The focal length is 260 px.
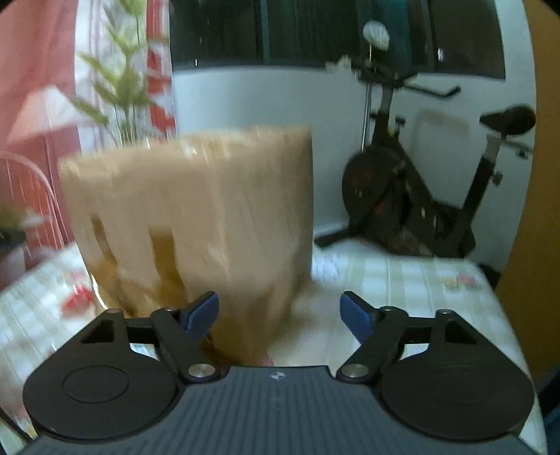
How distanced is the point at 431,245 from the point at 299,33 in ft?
4.63

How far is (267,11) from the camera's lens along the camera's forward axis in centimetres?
111.8

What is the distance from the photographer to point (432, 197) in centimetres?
88.7

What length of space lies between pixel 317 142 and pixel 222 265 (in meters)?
1.38

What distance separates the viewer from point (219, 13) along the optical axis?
1.06m

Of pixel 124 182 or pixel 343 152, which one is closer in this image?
pixel 124 182

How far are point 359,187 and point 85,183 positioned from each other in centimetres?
133.4

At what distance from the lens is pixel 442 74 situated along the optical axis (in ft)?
3.05

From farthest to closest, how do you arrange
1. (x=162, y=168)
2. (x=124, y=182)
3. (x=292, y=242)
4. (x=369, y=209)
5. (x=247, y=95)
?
1. (x=369, y=209)
2. (x=247, y=95)
3. (x=292, y=242)
4. (x=124, y=182)
5. (x=162, y=168)

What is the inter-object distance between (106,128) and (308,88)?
1.07 metres

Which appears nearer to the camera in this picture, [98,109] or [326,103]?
[98,109]

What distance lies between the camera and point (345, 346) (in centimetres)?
27.2

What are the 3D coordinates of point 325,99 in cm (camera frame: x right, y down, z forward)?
(27.2, -75.6, 134.4)

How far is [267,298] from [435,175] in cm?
128.9

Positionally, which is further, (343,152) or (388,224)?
(343,152)

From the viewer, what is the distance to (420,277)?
1.240 feet

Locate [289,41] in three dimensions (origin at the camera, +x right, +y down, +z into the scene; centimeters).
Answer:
(7.3, -113.4, 126.3)

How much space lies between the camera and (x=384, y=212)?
1254mm

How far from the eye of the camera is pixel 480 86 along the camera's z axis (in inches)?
29.90

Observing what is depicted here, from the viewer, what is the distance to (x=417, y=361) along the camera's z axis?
0.05 m

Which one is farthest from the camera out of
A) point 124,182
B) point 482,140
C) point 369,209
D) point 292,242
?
point 369,209

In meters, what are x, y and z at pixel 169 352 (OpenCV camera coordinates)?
(-0.030, 0.034, 0.063)

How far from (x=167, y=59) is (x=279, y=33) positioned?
843mm
